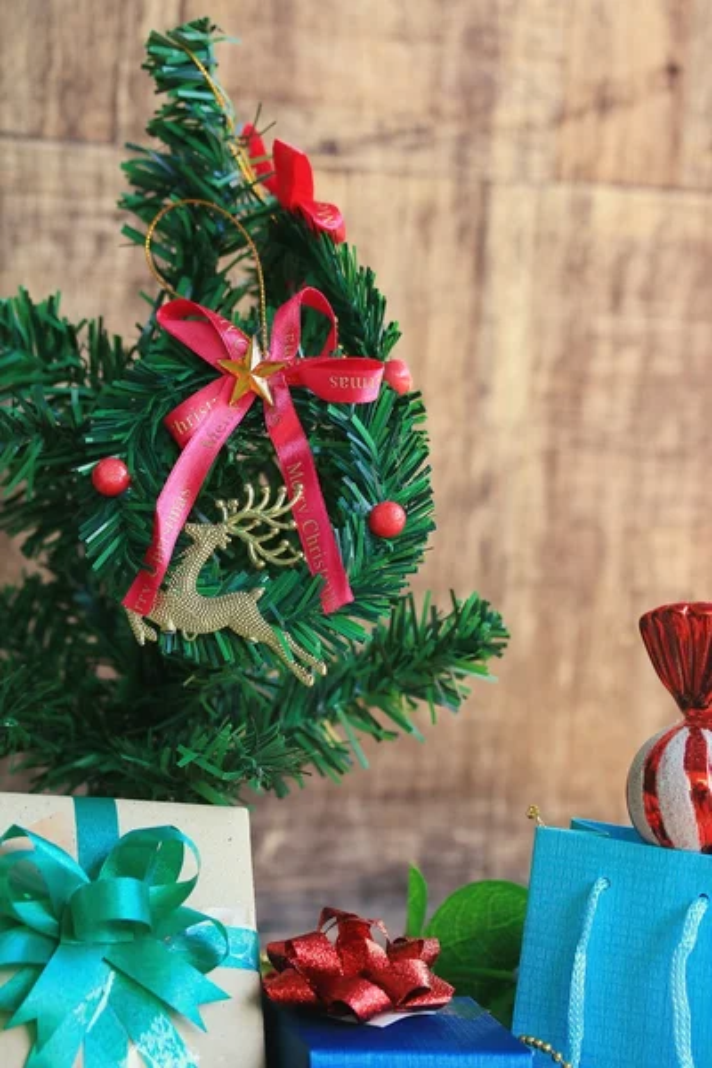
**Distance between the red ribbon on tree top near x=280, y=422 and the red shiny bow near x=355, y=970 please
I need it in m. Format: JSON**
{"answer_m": 0.153}

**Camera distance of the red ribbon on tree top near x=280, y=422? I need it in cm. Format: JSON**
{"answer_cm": 52.3}

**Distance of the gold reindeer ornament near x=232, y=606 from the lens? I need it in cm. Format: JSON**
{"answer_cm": 49.7}

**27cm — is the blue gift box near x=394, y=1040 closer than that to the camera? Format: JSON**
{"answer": false}

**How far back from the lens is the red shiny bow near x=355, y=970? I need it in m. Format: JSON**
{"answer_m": 0.496}

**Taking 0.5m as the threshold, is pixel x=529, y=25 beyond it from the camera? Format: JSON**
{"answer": true}

